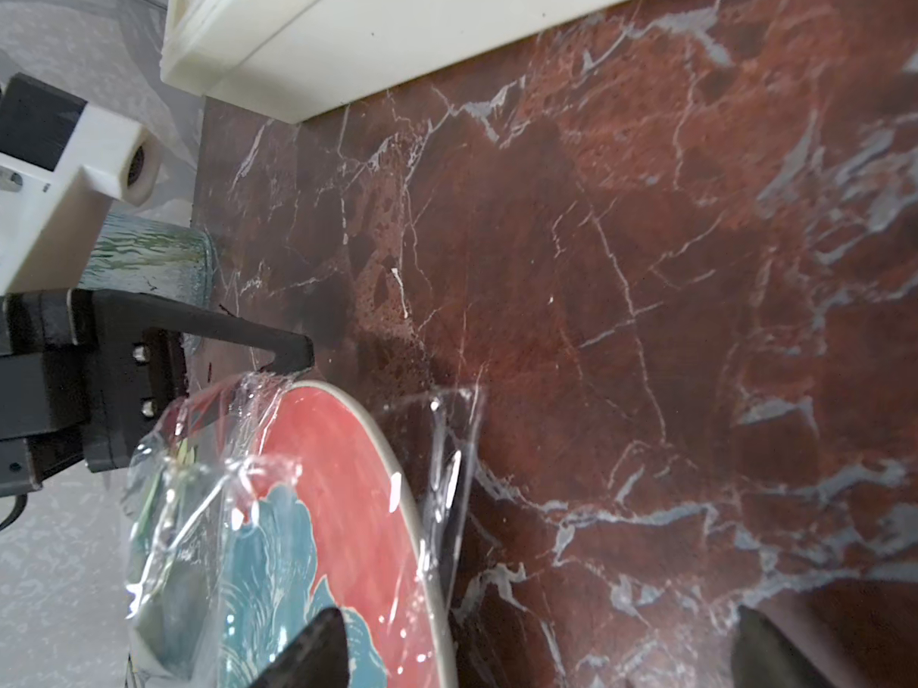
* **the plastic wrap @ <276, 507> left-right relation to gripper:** left
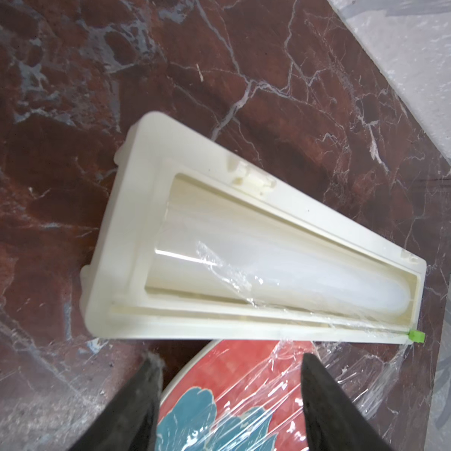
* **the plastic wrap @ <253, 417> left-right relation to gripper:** right
